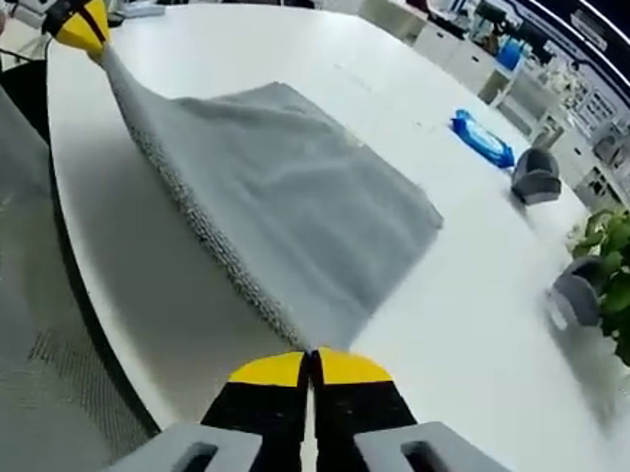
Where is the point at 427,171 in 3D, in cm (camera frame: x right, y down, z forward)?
(18.1, -10.0, 45.8)

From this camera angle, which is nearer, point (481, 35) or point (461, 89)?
point (461, 89)

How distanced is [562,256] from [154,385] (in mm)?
712

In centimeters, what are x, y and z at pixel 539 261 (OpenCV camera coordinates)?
(40.2, 5.3, 44.0)

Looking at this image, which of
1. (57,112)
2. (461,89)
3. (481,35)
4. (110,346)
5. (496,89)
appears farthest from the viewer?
(481,35)

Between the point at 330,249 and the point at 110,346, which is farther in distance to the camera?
the point at 330,249

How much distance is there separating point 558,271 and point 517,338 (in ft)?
0.823

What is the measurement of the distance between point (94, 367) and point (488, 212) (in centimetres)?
55.8

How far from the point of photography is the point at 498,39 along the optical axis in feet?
8.531

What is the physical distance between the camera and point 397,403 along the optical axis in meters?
0.075

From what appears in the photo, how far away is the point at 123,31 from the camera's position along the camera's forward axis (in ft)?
1.474

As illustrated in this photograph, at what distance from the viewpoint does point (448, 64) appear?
7.471 ft

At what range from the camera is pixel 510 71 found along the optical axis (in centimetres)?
244.6

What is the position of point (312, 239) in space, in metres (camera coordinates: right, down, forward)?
(-0.003, 0.003, 0.300)

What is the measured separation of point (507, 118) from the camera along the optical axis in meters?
2.099

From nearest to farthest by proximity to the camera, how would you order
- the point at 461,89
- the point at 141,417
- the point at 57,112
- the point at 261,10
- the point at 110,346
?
the point at 141,417, the point at 110,346, the point at 57,112, the point at 261,10, the point at 461,89

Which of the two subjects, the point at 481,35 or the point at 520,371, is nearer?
the point at 520,371

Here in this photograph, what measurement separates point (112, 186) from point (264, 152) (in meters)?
0.176

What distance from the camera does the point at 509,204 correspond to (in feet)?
1.669

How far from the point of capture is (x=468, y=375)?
10.58 inches

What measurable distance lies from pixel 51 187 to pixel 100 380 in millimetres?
211

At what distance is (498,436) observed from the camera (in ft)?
0.765

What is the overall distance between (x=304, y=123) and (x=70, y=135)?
0.312 m
